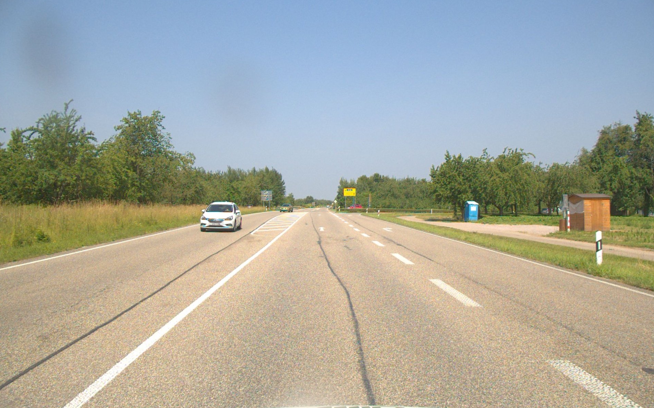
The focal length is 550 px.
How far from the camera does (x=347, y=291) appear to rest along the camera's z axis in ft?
31.3

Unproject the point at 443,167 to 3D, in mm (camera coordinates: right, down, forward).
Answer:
(13771, -4150, 65520)

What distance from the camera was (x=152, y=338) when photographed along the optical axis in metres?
6.18

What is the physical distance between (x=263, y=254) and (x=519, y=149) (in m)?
56.6

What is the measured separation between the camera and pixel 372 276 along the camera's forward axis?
11653mm

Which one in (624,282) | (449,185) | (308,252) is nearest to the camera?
(624,282)

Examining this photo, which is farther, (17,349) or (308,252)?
(308,252)

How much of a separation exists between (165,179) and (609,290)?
56.6 m

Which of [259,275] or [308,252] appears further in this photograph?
[308,252]

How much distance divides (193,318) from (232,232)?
21.2m

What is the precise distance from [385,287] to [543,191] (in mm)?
61514

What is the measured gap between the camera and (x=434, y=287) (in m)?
10.2

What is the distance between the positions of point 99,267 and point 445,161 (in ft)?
198

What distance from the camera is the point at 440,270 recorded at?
41.7 feet

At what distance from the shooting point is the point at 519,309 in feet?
26.4

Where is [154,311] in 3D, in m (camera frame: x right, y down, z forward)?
(-2.38, 1.43, 7.69)

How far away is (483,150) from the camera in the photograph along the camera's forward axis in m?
67.6

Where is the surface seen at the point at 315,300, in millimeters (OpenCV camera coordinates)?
(-176, 1421, 8603)

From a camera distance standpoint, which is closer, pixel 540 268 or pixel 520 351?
pixel 520 351

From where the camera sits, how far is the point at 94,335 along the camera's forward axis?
6.28 metres

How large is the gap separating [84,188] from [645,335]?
3903 cm

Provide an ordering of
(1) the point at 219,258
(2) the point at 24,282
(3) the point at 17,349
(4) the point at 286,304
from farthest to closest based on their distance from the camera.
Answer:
1. (1) the point at 219,258
2. (2) the point at 24,282
3. (4) the point at 286,304
4. (3) the point at 17,349

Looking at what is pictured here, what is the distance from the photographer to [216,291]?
9.52 metres
